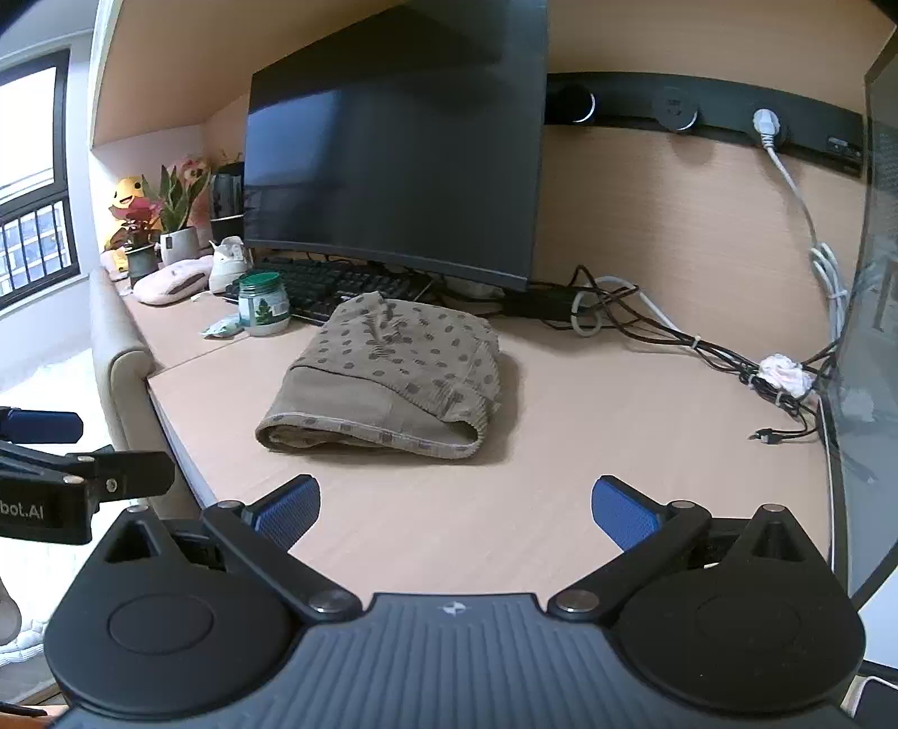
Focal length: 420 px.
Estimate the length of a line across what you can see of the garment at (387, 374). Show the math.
Actual size ≈ 19.8 cm
Opposite edges: (287, 369), (501, 380)
Apparent size = √((501 - 287)² + (380 - 369)²) = 214 px
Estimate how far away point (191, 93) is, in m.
0.83
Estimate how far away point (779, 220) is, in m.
0.37
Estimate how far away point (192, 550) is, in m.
0.07
